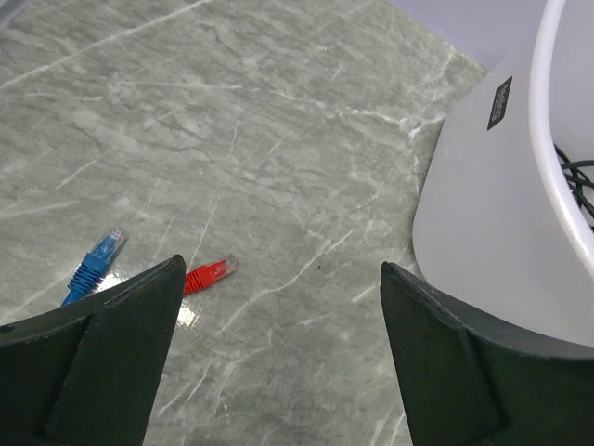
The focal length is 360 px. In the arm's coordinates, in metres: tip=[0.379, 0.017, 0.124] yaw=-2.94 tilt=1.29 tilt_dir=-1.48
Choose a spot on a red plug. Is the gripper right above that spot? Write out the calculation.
Red plug: pixel (205, 274)
Going straight down, the gripper lands at: (228, 308)
Gap right in the image ≈ -0.020 m
Gap up in the image ≈ 0.019 m
Image right, in the arm's axes = (cos(yaw), sin(yaw)) = (cos(-2.94), sin(-2.94)) = (-0.980, -0.200)
Image up, in the arm's axes = (-sin(yaw), cos(yaw)) = (0.200, -0.980)
Move = gap right × image right + gap up × image up = -0.020 × (-0.980, -0.200) + 0.019 × (0.200, -0.980) = (0.023, -0.015) m
Goal = tip + move = (0.379, 0.017) + (0.023, -0.015) = (0.402, 0.002) m
Length of the move = √(0.023² + (-0.015)²) = 0.027 m
Lined up (within 0.02 m)? 0.027 ≥ 0.02, so no
